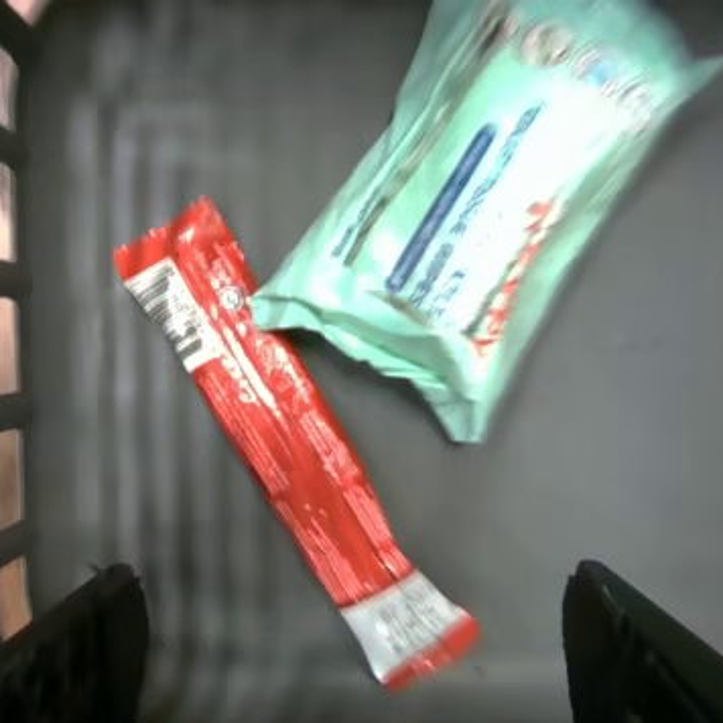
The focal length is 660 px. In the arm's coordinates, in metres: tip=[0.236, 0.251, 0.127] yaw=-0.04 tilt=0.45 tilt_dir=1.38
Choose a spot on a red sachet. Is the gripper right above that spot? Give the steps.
Red sachet: pixel (183, 267)
Going straight down, the gripper lands at: (330, 470)
Gap right in the image ≈ -0.046 m
Gap up in the image ≈ 0.062 m
Image right, in the arm's axes = (cos(yaw), sin(yaw)) = (cos(-0.04), sin(-0.04)) = (0.999, -0.040)
Image up, in the arm's axes = (-sin(yaw), cos(yaw)) = (0.040, 0.999)
Move = gap right · image right + gap up · image up = -0.046 · (0.999, -0.040) + 0.062 · (0.040, 0.999) = (-0.043, 0.064) m
New position = tip + move = (0.236, 0.251) + (-0.043, 0.064) = (0.193, 0.315) m
Length of the move = √((-0.043)² + 0.064²) = 0.077 m
Lined up (within 0.02 m)? 0.077 ≥ 0.02, so no
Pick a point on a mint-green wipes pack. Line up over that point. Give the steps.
Mint-green wipes pack: pixel (549, 82)
Going straight down, the gripper lands at: (330, 470)
Gap right in the image ≈ 0.062 m
Gap up in the image ≈ 0.116 m
Image right, in the arm's axes = (cos(yaw), sin(yaw)) = (cos(-0.04), sin(-0.04)) = (0.999, -0.040)
Image up, in the arm's axes = (-sin(yaw), cos(yaw)) = (0.040, 0.999)
Move = gap right · image right + gap up · image up = 0.062 · (0.999, -0.040) + 0.116 · (0.040, 0.999) = (0.067, 0.113) m
New position = tip + move = (0.236, 0.251) + (0.067, 0.113) = (0.303, 0.364) m
Length of the move = √(0.067² + 0.113²) = 0.131 m
Already lined up (within 0.02 m)? 0.131 ≥ 0.02, so no
